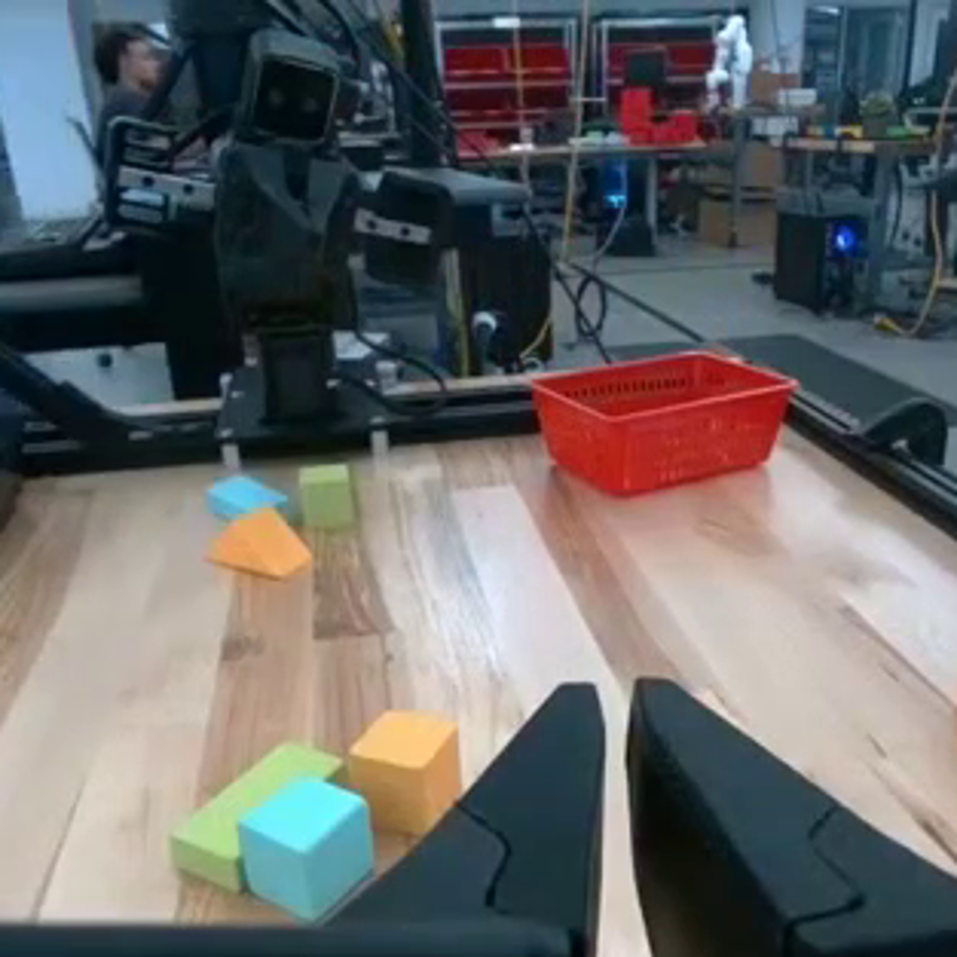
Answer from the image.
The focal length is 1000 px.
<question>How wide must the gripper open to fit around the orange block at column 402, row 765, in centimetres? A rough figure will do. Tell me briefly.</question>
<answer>The estimated width of the orange block at column 402, row 765 is 4 centimetres.</answer>
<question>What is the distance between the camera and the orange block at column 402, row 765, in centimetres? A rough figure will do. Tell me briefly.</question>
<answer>The orange block at column 402, row 765 sits 34 centimetres from the camera.</answer>
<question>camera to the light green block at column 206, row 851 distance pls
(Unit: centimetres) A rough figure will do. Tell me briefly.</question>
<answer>The light green block at column 206, row 851 sits 33 centimetres from the camera.</answer>
